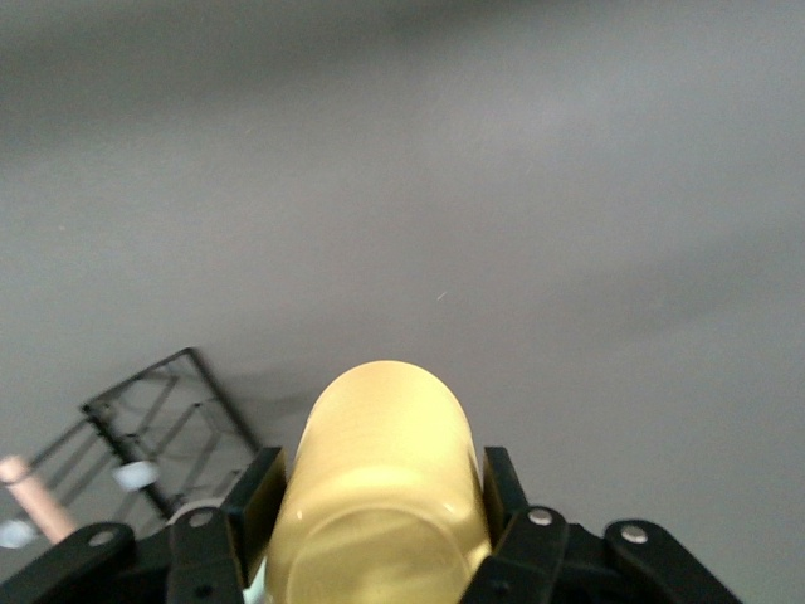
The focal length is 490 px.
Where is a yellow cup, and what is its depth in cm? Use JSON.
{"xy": [381, 522], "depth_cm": 11.9}
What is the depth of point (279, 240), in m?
0.477
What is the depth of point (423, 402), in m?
0.171
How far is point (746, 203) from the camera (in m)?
0.491
